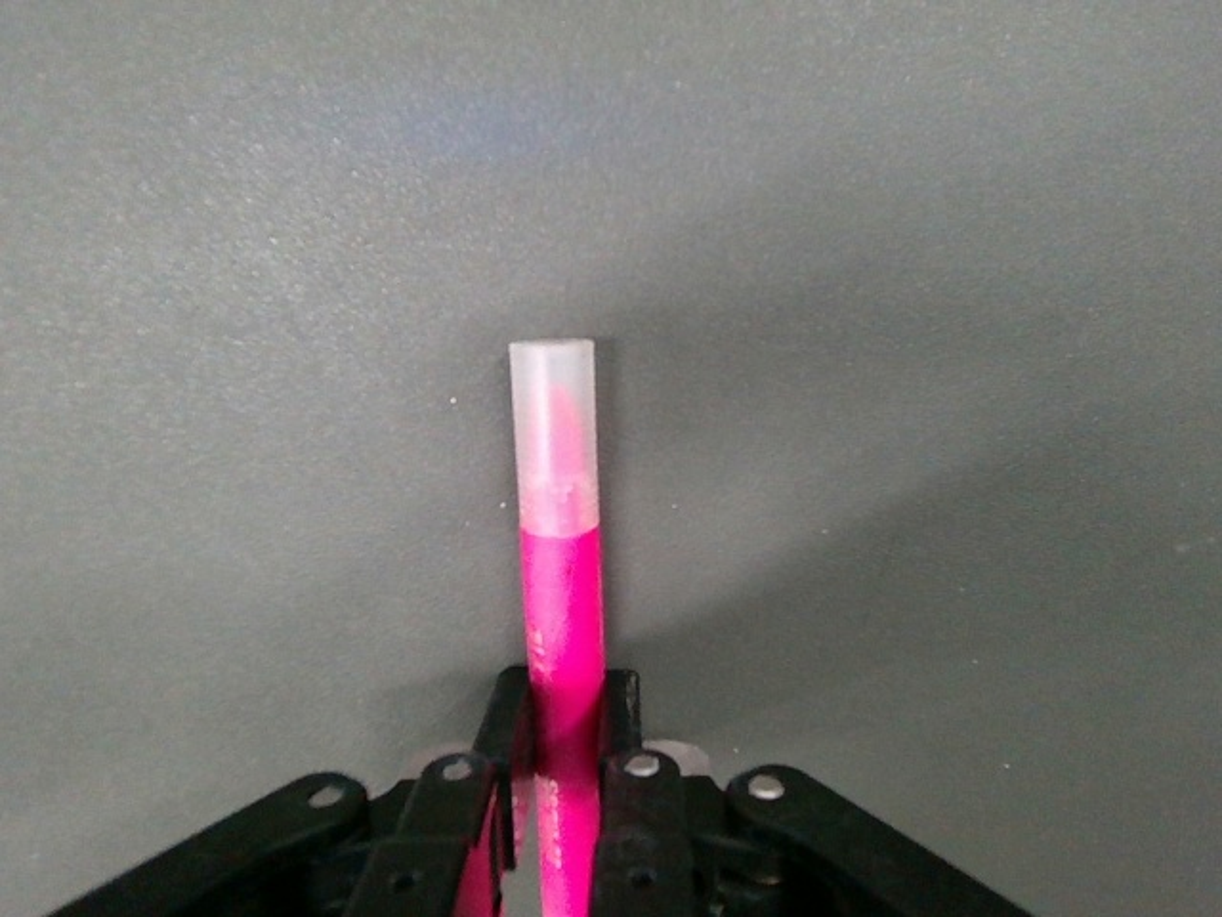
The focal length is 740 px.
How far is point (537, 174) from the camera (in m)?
0.135
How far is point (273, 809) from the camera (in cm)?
10.8
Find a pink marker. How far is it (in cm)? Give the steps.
Location: (554, 371)
Endpoints: (526, 629), (602, 627)
Apparent size = √((602 − 526)² + (629 − 627)²) = 76 px
Actual size ≈ 1.5 cm
Depth = focal length × actual size ÷ apparent size = 740 × 1.5 ÷ 76 = 14.6 cm
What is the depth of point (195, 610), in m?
0.153
